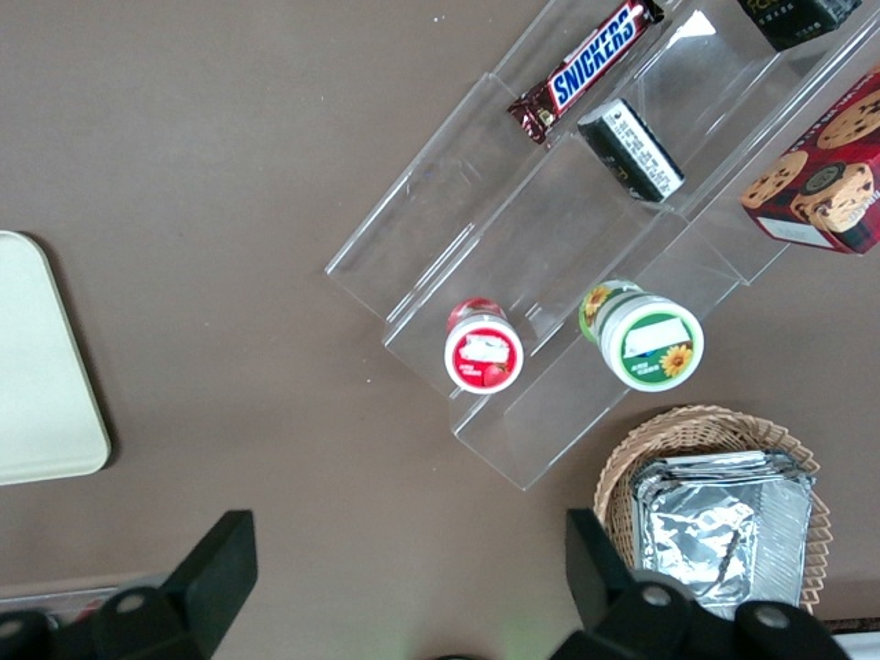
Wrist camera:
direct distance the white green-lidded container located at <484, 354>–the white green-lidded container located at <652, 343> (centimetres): 11.3
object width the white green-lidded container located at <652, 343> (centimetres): 5.2
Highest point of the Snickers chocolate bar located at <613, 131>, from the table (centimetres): 14.5
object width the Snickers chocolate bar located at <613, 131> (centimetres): 3.7
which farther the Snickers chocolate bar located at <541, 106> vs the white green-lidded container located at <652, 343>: Snickers chocolate bar
